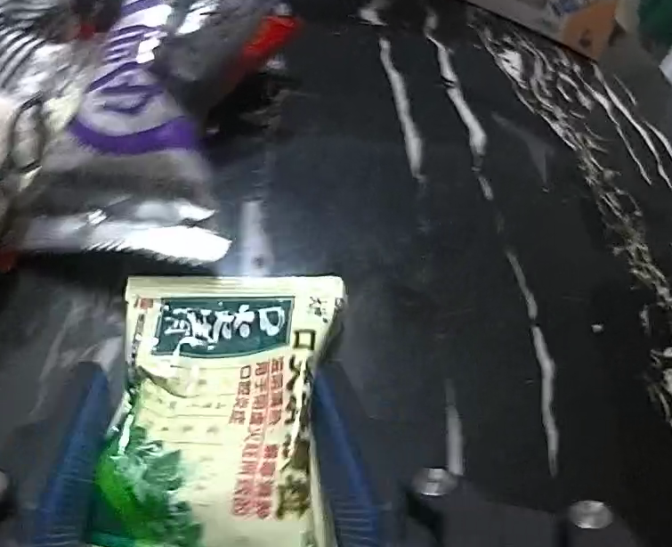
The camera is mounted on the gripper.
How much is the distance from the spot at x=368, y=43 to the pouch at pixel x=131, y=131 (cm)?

Close to 15.6 cm.

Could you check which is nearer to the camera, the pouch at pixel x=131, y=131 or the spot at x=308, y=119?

Going with the pouch at pixel x=131, y=131.

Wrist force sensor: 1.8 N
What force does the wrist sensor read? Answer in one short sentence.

The wrist force sensor reads 1.8 N.

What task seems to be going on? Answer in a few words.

Picking up or placing a packet.

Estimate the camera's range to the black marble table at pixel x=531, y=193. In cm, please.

I'd estimate 19.6 cm.

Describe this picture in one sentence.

A gripper with blue fingers is around a cream and green packet with Chinese writing, on a black surface with white veins, with shiny silver and purple packaging nearby.

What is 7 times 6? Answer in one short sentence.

7 times 6 is 42.

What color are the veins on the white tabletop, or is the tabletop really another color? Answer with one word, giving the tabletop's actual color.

Black.

